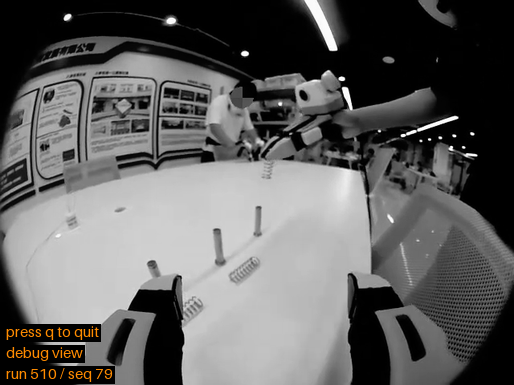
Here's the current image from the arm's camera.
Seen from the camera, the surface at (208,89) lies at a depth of 2.33 m.
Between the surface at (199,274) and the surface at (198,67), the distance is 2.96 m.
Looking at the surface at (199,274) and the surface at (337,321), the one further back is the surface at (199,274).
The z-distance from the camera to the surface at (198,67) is 2.00 m.
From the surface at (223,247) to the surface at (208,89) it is 2.90 m.
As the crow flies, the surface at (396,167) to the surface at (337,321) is 6.14 m.
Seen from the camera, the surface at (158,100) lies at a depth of 1.70 m.
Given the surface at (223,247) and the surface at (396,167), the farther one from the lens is the surface at (396,167).
